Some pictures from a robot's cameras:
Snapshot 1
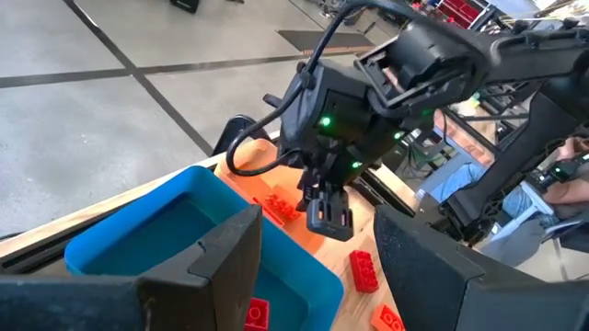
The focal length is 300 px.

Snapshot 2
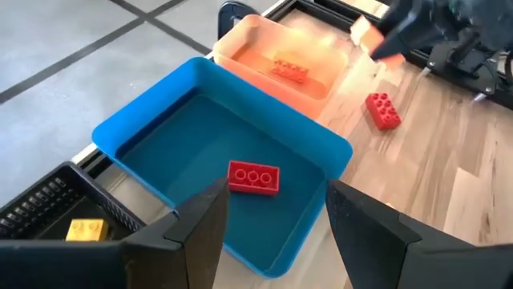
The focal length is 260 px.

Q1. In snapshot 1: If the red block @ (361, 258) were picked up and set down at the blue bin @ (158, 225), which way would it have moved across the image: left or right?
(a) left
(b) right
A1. a

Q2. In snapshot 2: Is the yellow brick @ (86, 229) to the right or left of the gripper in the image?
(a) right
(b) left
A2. b

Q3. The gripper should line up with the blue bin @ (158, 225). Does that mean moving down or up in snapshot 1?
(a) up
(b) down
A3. b

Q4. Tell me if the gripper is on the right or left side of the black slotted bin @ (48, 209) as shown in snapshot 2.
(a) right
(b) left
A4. a

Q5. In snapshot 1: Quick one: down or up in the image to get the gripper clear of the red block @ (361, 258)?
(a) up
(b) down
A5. a

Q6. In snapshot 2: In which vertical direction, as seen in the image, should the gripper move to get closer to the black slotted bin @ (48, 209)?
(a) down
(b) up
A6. a

